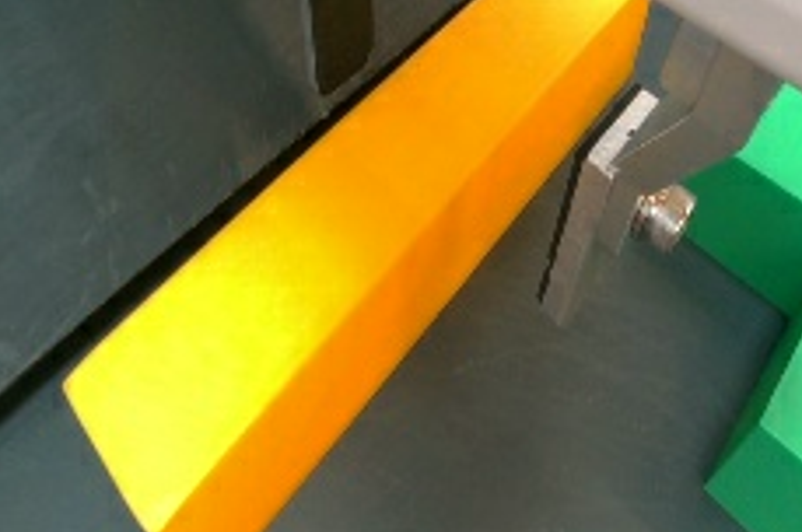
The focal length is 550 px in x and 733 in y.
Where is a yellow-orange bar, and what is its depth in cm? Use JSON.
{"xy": [208, 407], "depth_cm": 11.4}
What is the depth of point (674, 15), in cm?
23.2
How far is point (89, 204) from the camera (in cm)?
15.6
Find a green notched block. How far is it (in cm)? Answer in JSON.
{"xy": [786, 215], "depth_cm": 14.9}
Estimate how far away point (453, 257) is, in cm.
15.6
